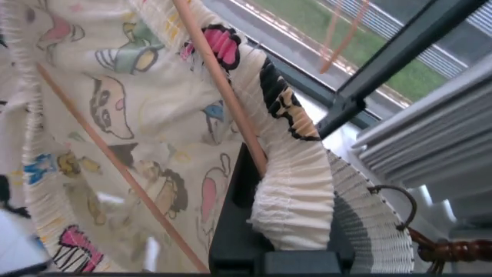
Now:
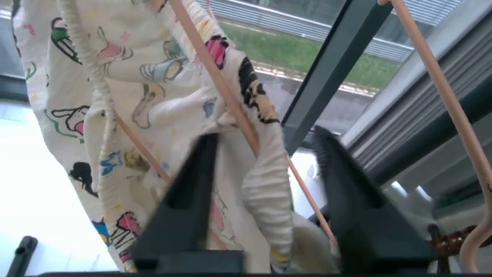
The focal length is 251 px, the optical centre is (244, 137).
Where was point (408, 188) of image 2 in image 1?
[435, 199]
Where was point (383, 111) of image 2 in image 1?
[442, 101]
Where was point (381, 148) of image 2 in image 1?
[424, 139]
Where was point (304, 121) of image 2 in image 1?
[360, 91]
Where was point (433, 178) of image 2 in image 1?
[466, 196]
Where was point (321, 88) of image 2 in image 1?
[389, 62]
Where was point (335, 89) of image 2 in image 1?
[402, 67]
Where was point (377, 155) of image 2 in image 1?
[417, 146]
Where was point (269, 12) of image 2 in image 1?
out of view
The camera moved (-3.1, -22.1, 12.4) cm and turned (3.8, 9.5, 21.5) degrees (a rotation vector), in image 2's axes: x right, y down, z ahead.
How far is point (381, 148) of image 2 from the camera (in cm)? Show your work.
Match in image 1: (424, 139)
Lens distortion: small
Corrected for the turn = (424, 139) rotated by (-3.8, -9.5, -21.5) degrees = (360, 102)
Parallax in y = 102 - 148 = -46 px
Pixels from centre = 102 - 137 = -35 px
Depth = (focal length * move down - pixels from centre * move ahead) / parallax = (251 * (-22.1) - (-35) * 12.4) / (-46) = (-5547.1 - (-434)) / (-46) = -5113.1 / (-46) = 111.2 cm
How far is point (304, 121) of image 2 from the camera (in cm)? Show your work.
Match in image 1: (360, 91)
Lens distortion: small
Corrected for the turn = (360, 91) rotated by (-3.8, -9.5, -21.5) degrees = (293, 80)
Parallax in y = 80 - 121 = -41 px
Pixels from centre = 80 - 137 = -57 px
Depth = (focal length * move down - pixels from centre * move ahead) / parallax = (251 * (-22.1) - (-57) * 12.4) / (-41) = (-5547.1 - (-706.8)) / (-41) = -4840.3 / (-41) = 118.1 cm
